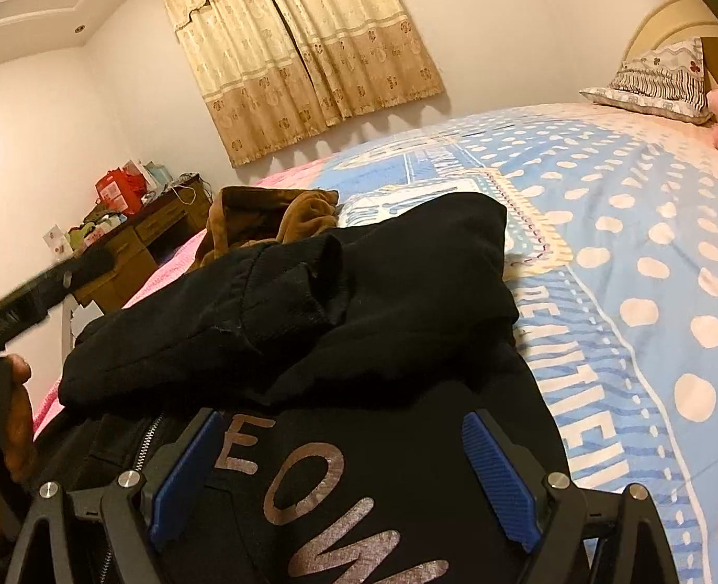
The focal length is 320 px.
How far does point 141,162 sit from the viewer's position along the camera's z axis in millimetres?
1833

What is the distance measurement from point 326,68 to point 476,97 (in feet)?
2.90

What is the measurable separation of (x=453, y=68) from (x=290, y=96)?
98.1 cm

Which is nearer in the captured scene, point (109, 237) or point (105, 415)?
point (105, 415)

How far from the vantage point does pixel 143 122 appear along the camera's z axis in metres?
1.83

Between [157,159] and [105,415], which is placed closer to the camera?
[105,415]

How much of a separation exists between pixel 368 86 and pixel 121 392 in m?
1.93

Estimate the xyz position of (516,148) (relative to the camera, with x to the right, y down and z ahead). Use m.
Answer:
(0.288, -0.267, 0.499)

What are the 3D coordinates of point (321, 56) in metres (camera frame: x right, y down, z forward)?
(-0.197, -1.402, 1.528)

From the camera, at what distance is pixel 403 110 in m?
1.71

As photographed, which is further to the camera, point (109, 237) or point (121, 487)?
point (109, 237)

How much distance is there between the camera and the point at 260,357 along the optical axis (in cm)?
17.2

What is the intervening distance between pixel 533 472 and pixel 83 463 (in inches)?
11.61

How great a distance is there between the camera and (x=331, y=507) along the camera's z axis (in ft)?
0.37

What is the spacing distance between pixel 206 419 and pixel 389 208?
0.39 metres

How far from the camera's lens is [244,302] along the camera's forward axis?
0.18 m

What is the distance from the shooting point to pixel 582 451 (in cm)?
9.7

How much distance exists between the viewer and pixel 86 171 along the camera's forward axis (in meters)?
1.56

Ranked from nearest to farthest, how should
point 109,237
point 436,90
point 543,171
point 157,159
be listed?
point 543,171, point 109,237, point 436,90, point 157,159

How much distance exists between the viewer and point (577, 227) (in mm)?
232

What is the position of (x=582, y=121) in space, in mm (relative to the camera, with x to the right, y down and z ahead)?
(563, -443, 584)

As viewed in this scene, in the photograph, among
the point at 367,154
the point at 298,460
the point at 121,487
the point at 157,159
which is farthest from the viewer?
the point at 157,159

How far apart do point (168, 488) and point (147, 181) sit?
8.261 ft
